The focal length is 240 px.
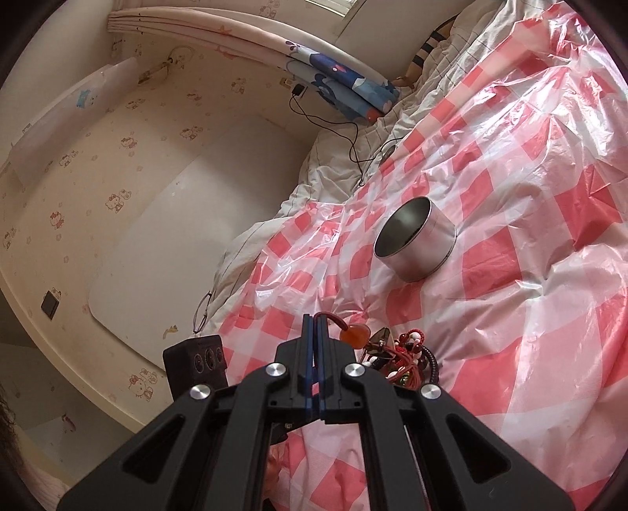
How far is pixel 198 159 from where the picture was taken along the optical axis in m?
0.98

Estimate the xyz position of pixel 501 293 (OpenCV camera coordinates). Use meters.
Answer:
(0.147, 0.023, 0.149)

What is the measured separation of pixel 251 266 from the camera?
2.015ft

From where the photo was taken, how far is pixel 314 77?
741mm

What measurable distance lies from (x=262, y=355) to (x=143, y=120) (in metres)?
1.38

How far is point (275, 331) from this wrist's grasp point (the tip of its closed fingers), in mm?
356

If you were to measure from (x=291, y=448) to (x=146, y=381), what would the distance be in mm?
697

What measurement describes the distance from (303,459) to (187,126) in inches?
55.99

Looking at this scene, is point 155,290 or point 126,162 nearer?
point 155,290

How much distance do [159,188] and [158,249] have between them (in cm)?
29.3

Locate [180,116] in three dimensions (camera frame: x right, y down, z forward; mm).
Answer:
(-759, -823, 1010)

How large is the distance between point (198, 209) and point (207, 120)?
610 millimetres

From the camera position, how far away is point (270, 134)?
119.8 cm

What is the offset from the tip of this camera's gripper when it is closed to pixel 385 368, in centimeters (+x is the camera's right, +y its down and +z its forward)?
(6.1, 5.7, 6.5)

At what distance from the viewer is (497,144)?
22.5 cm

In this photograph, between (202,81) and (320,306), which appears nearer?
(320,306)

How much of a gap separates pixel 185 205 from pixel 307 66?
0.76 meters

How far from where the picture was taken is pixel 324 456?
189 mm

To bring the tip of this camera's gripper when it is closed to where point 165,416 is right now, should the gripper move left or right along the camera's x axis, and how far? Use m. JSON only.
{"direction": "left", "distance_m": 0.047}

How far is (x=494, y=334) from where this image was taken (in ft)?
0.45

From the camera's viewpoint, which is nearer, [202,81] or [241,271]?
[241,271]

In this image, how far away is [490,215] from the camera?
0.20 metres

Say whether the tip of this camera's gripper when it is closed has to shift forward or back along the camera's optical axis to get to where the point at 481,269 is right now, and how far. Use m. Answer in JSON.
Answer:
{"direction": "forward", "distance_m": 0.046}

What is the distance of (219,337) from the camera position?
25.1cm

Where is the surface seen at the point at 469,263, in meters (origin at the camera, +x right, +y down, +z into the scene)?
(0.142, 0.000, 0.192)

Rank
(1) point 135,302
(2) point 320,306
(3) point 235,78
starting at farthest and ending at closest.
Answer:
(3) point 235,78 > (1) point 135,302 > (2) point 320,306

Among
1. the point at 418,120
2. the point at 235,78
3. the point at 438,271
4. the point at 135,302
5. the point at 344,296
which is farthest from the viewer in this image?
the point at 235,78
